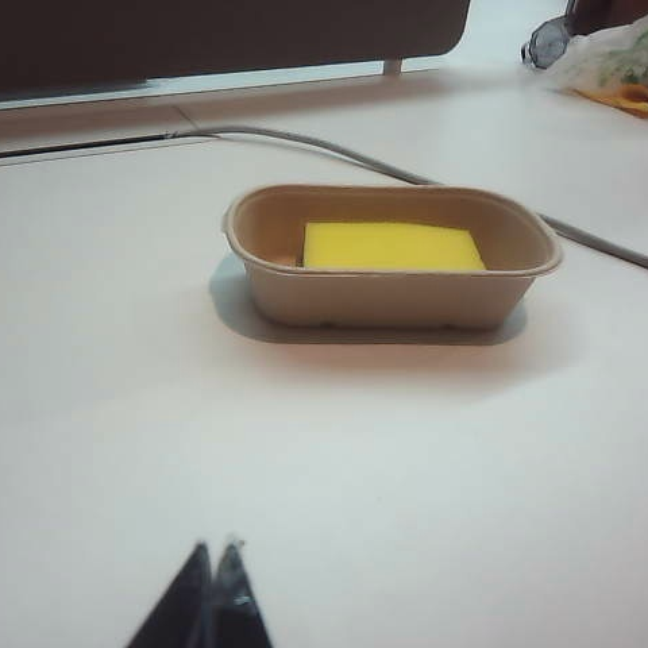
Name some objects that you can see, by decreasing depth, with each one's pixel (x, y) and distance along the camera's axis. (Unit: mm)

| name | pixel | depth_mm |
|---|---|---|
| beige cardboard tray | [263, 227] | 385 |
| yellow sponge | [375, 246] | 363 |

